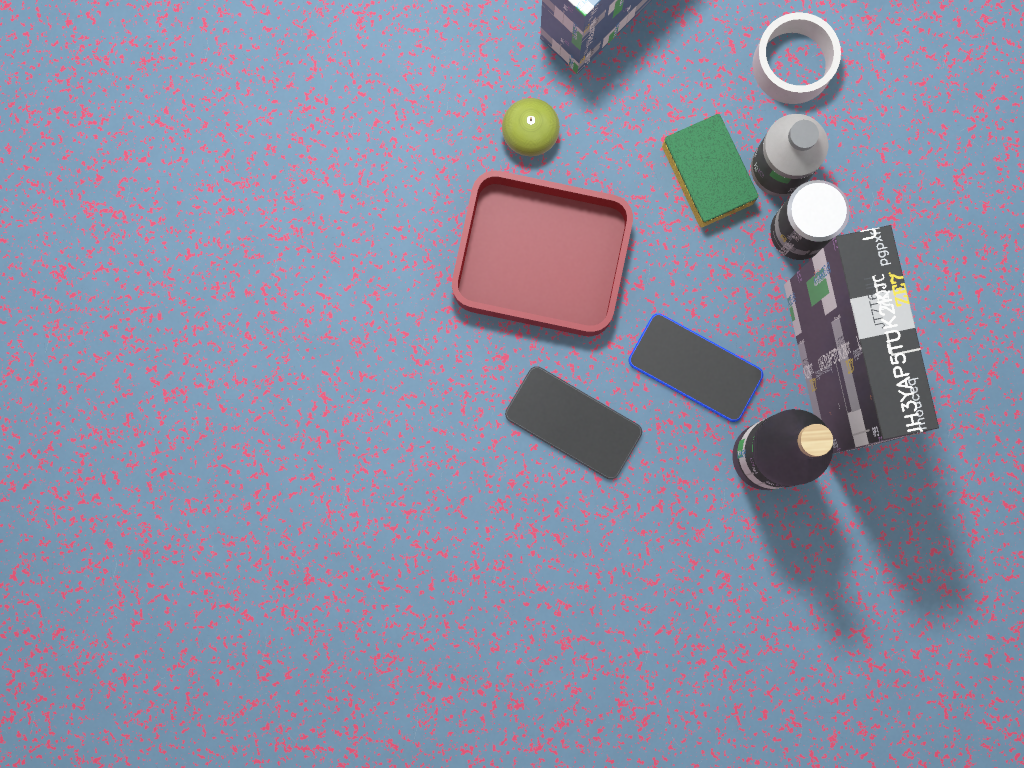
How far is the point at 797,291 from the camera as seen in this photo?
173.4 centimetres

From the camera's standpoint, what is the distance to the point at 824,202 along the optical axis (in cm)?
168.5

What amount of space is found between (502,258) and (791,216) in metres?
0.329

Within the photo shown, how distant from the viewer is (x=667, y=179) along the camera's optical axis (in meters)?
1.812

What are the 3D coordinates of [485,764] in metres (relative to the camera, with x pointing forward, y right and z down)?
(1.750, -0.029, 0.418)

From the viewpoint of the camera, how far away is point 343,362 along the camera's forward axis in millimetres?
1793

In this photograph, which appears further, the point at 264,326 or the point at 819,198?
the point at 264,326

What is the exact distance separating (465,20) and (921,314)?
61.7cm

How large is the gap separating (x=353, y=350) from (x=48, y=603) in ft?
1.439

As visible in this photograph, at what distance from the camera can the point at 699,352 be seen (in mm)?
1785

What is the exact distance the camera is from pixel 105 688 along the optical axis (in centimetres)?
175.9

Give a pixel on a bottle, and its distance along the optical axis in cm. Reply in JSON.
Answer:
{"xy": [789, 154], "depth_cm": 168.6}

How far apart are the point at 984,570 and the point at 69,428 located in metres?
1.032

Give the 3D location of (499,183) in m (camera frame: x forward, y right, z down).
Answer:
(1.804, -0.014, -0.227)

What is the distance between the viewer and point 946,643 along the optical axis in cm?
176.2

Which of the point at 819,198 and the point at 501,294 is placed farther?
the point at 501,294

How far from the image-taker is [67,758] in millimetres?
1752
